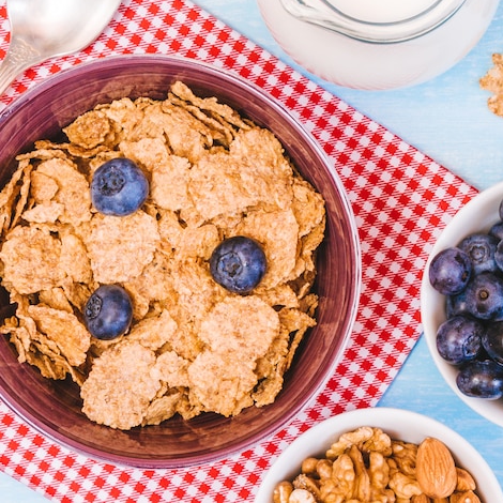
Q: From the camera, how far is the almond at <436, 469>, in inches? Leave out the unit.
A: 16.2
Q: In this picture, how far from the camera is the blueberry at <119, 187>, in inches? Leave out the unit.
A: 15.3
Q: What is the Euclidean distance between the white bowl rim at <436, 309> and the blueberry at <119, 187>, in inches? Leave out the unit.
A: 4.2
